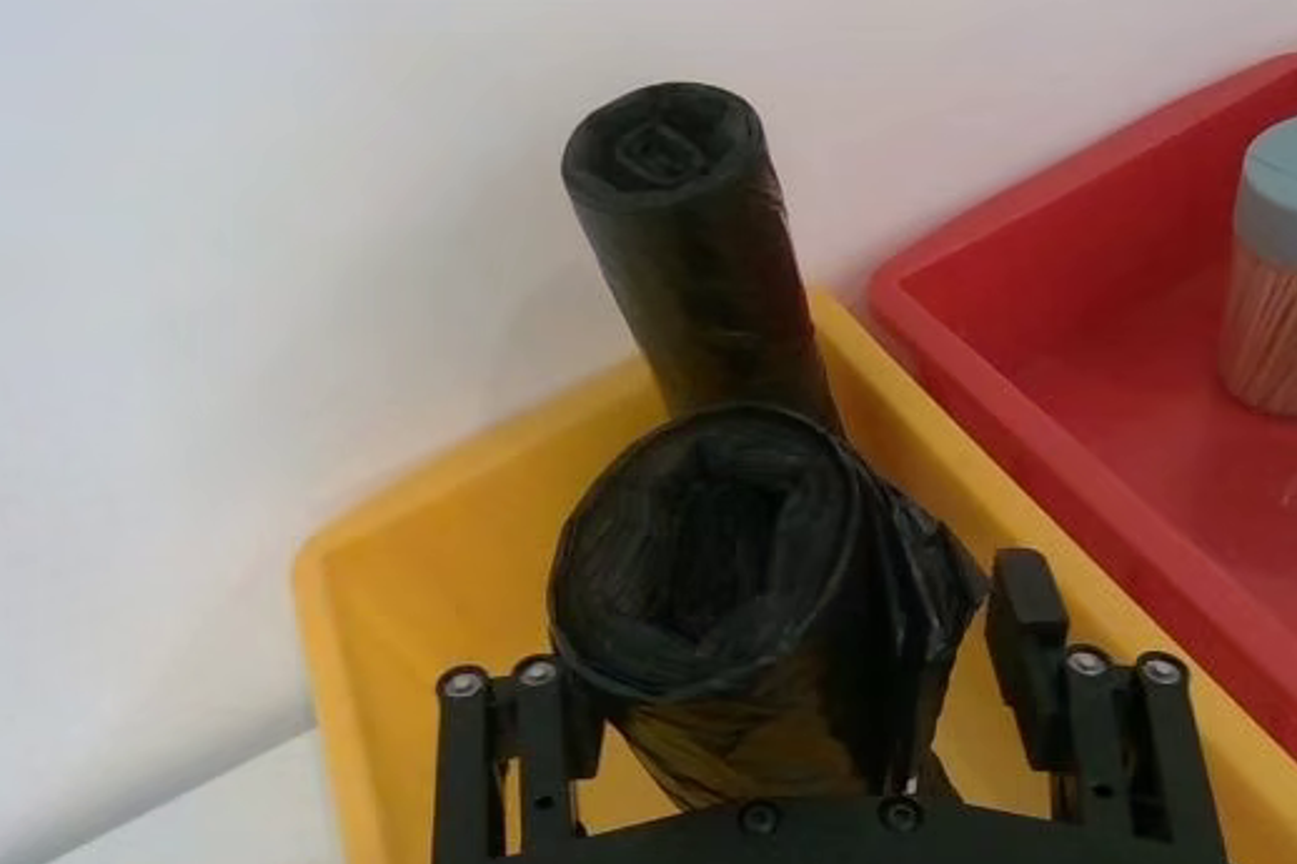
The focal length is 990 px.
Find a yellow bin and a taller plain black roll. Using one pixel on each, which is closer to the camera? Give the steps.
Yellow bin: at (421, 582), depth ≈ 29.3 cm
Taller plain black roll: at (672, 189), depth ≈ 19.2 cm
Depths: 19.2 < 29.3
Closer: taller plain black roll
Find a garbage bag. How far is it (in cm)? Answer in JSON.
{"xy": [762, 609], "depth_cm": 13.3}
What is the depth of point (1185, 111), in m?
0.327
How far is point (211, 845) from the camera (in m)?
0.306
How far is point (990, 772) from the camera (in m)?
0.265
